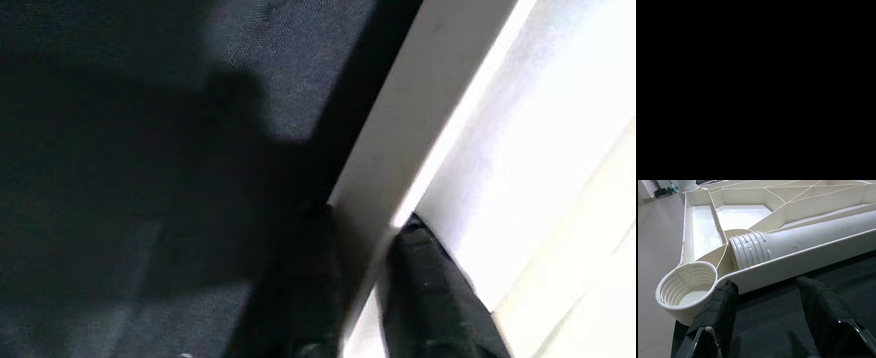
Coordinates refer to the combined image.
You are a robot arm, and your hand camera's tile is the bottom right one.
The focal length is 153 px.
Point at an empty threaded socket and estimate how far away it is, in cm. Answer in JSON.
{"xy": [686, 287], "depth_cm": 16.5}
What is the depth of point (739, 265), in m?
0.152
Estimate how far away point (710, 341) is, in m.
0.063
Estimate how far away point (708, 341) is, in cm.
6.2
